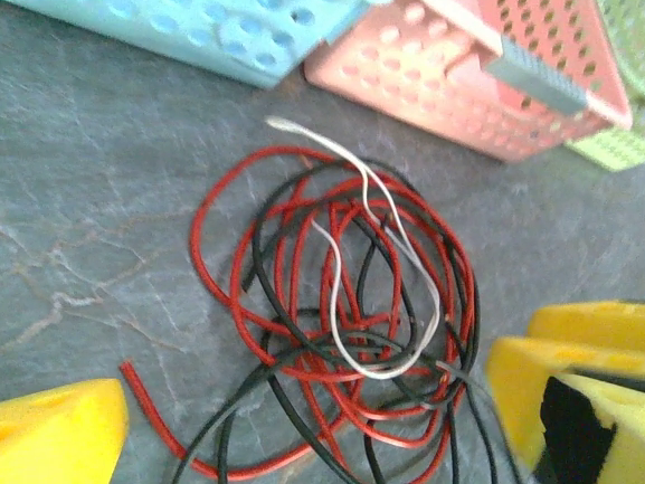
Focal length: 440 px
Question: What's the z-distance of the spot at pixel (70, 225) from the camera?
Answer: 6.0 inches

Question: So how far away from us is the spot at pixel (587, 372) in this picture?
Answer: 4.6 inches

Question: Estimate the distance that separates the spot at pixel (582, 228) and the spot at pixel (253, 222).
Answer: 12.8 inches

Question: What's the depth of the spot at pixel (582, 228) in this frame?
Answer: 15.2 inches

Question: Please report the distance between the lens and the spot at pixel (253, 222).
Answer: 7.5 inches

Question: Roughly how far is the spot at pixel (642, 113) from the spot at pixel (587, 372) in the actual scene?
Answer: 12.3 inches

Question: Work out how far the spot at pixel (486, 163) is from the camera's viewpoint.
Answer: 12.7 inches

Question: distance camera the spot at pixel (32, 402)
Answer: 3.1 inches

